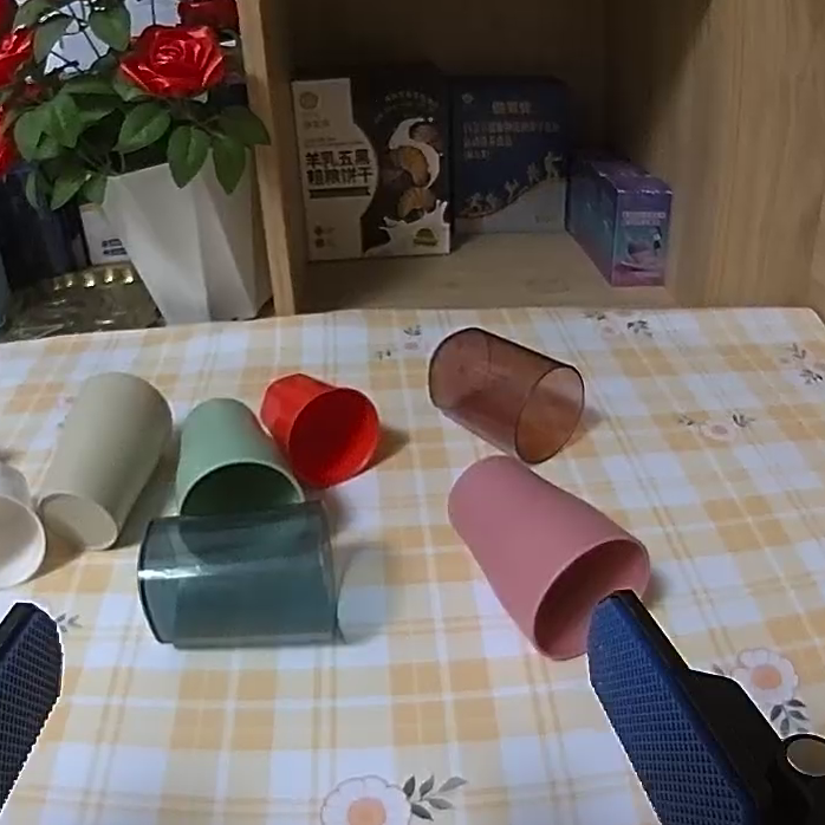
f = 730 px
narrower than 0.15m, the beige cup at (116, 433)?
yes

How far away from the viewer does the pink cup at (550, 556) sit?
The pink cup at (550, 556) sits about 318mm away.

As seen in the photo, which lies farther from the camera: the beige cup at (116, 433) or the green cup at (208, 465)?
The beige cup is the farther one.

